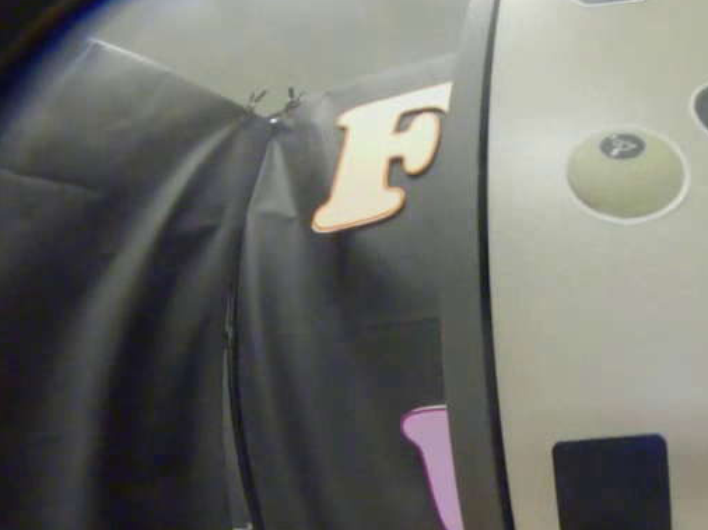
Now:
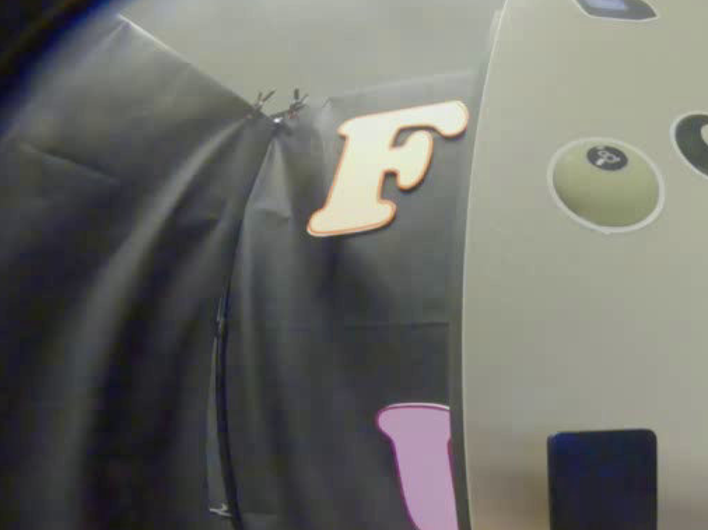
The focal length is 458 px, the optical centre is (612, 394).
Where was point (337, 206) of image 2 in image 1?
[342, 199]
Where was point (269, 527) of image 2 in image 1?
out of view
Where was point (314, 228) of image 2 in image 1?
[319, 225]
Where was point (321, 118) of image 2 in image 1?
[318, 113]
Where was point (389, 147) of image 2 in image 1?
[393, 133]
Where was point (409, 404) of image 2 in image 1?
[435, 407]
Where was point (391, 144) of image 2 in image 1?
[394, 130]
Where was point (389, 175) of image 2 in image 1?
[395, 162]
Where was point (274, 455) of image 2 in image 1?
[297, 469]
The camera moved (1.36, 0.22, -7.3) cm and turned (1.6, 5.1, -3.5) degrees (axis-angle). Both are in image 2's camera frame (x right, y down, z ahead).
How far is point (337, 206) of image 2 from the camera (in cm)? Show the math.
Same point in image 1: (342, 199)
Lens distortion: too large to triangulate
Estimated depth ≈ 62.6 cm
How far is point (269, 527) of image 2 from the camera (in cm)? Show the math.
Same point in image 1: out of view, so can't triangulate
Estimated depth ≈ 59.8 cm
